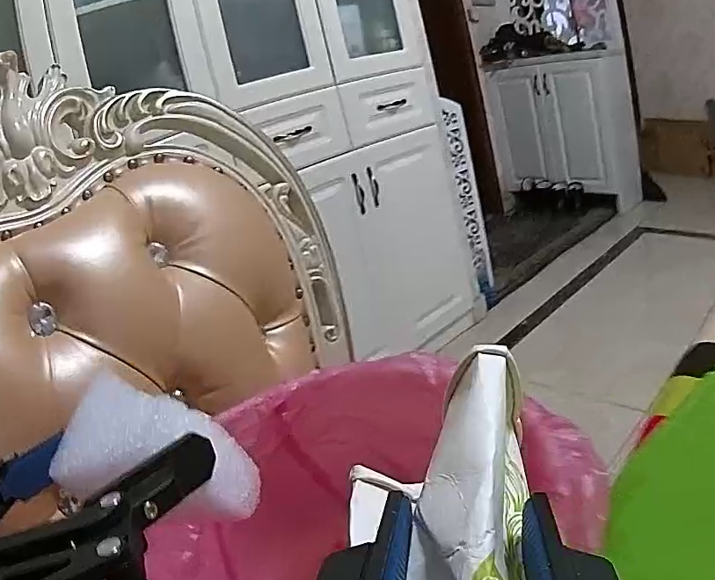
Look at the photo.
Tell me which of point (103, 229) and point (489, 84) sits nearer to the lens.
point (103, 229)
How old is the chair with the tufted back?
I can't tell the chair's age from this photo.
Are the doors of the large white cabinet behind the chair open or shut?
They're shut.
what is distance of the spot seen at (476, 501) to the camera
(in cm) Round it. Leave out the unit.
10
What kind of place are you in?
Inside a home.
